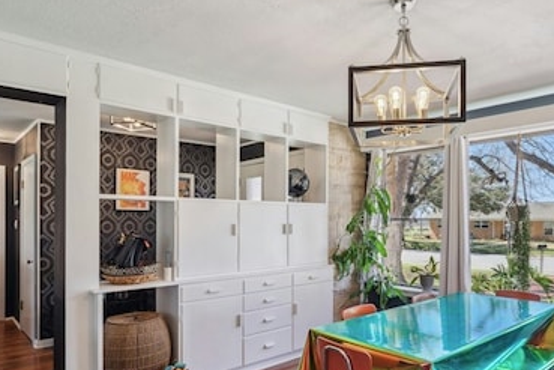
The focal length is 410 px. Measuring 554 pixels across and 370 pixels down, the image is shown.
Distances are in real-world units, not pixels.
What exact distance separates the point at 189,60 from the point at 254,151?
8.19 feet

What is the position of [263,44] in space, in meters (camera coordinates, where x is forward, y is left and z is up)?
(2.78, 0.07, 0.91)

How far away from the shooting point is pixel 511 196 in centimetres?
382

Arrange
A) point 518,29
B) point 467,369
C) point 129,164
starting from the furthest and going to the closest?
point 129,164 → point 518,29 → point 467,369

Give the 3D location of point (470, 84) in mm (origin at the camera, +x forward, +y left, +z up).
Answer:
(3447, -1673, 852)

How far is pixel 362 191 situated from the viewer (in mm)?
4974

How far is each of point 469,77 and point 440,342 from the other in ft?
7.25

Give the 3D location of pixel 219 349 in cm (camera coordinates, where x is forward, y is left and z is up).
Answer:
(350, 47, -141)

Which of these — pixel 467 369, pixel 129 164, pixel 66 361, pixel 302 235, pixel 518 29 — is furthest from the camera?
pixel 129 164

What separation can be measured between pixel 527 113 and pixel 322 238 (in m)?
2.33

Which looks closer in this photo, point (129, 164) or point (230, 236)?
point (230, 236)

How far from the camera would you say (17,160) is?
19.2 ft

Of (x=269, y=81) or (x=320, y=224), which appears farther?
(x=320, y=224)

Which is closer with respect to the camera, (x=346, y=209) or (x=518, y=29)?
(x=518, y=29)

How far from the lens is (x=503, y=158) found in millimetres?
3918

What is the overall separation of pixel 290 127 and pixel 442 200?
1802 mm

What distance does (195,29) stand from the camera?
2.61 m

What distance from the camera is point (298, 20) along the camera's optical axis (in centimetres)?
241

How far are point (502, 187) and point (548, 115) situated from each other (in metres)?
0.79

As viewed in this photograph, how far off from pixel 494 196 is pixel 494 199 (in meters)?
0.03

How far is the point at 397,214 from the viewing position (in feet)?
16.0

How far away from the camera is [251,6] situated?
90.0 inches

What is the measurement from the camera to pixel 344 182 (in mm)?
4785
